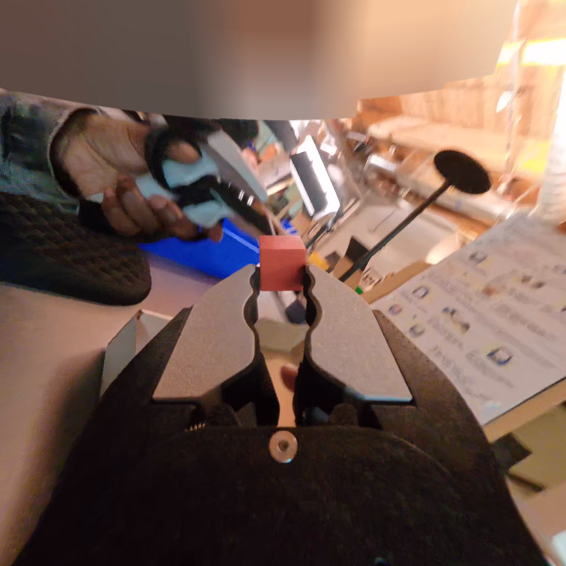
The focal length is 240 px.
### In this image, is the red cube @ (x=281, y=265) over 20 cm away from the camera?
No.

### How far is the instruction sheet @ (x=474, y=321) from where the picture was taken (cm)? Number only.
46.0

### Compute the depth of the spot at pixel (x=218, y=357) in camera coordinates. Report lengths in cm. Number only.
7.4

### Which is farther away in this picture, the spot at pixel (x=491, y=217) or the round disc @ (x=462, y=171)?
spot at pixel (x=491, y=217)

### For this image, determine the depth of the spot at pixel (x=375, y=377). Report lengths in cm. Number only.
6.8

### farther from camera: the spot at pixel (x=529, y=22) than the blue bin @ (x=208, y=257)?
Yes.

